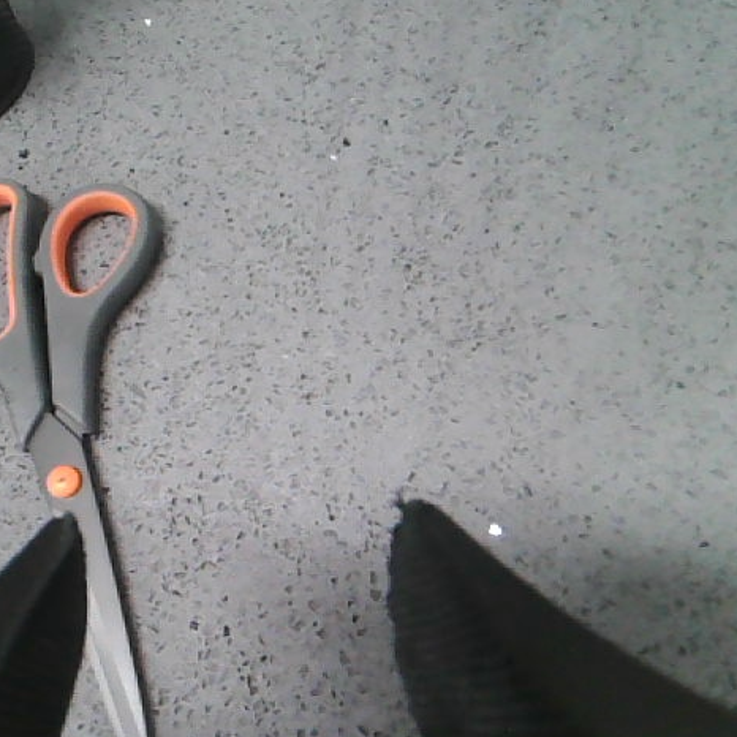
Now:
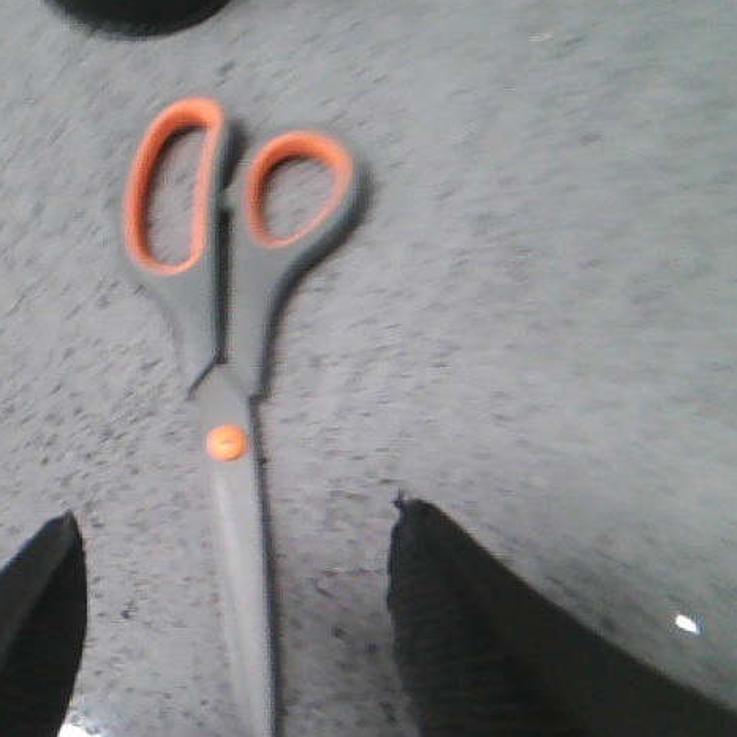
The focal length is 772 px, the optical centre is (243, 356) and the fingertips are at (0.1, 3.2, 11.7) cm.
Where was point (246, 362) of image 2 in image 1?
[73, 405]
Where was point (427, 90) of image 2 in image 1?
[203, 134]
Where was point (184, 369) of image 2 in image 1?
[17, 426]
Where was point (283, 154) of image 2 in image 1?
[83, 215]
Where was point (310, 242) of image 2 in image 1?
[114, 284]
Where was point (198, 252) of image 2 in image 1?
[15, 317]
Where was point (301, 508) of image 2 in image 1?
[145, 523]
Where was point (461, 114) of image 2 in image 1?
[234, 148]
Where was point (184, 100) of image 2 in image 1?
out of view
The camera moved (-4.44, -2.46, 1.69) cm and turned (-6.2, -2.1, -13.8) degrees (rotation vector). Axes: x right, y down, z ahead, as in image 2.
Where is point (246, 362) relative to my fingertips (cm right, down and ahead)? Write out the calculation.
In image 1: (73, 405)
Lens distortion: small
Without the rotation = (73, 405) rotated by (6.2, 2.1, 13.8) degrees = (105, 284)
Shift in x = 105 − 246 = -141 px
Pixels from centre = 105 − 243 = -138 px
Depth = (focal length × move right − pixels from centre × move ahead) ÷ shift = (772 × (-4.44) − (-138) × 1.69) ÷ (-141) = (-3427.68 − (-233.22)) ÷ (-141) = -3194.46 ÷ (-141) = 22.7 cm
Right of the camera = (x − centre x) × depth ÷ focal length = (246 − 243) × 22.7 ÷ 772 = 0.1 cm
Down from the camera = (y − centre y) × depth ÷ focal length = (362 − 356) × 22.7 ÷ 772 = 0.2 cm
Offset = (right, down, depth) − fingertips = (0.1, 0.2, 22.7) − (0.1, 3.2, 11.7) = (0.0, -3.0, 11.0) cm
Between the fingers? no
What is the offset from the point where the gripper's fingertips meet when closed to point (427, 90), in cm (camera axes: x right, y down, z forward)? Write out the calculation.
In image 1: (203, 134)
Lens distortion: small
Without the rotation = (203, 134) rotated by (6.2, 2.1, 13.8) degrees = (297, 41)
Shift in x = 297 − 427 = -130 px
Pixels from centre = 297 − 243 = 54 px
Depth = (focal length × move right − pixels from centre × move ahead) ÷ shift = (772 × (-4.44) − 54 × 1.69) ÷ (-130) = (-3427.68 − 91.26) ÷ (-130) = -3518.94 ÷ (-130) = 27.1 cm
Right of the camera = (x − centre x) × depth ÷ focal length = (427 − 243) × 27.1 ÷ 772 = 6.5 cm
Down from the camera = (y − centre y) × depth ÷ focal length = (90 − 356) × 27.1 ÷ 772 = -9.3 cm
Offset = (right, down, depth) − fingertips = (6.5, -9.3, 27.1) − (0.1, 3.2, 11.7) = (6.4, -12.5, 15.4) cm
Between the fingers? no
